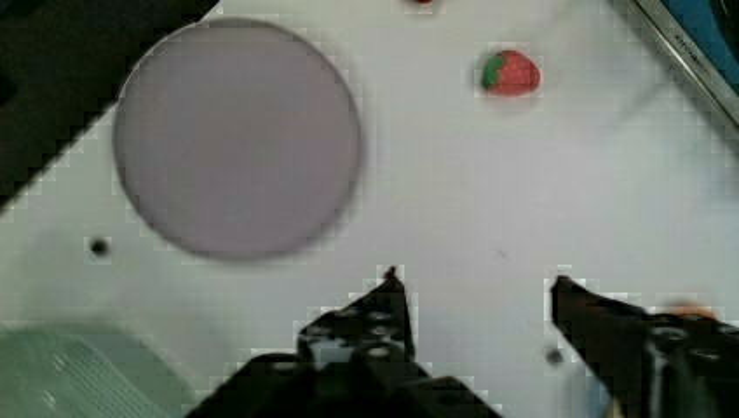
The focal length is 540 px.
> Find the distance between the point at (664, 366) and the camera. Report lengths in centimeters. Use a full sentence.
Looking through the camera, the point at (664, 366) is about 11.7 centimeters away.
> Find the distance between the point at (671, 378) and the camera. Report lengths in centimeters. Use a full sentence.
Looking through the camera, the point at (671, 378) is about 11.5 centimeters away.
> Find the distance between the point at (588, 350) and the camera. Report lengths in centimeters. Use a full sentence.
Looking through the camera, the point at (588, 350) is about 15.6 centimeters away.
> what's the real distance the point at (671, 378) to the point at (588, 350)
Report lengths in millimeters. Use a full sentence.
distance from the point at (671, 378) to the point at (588, 350) is roughly 42 millimeters
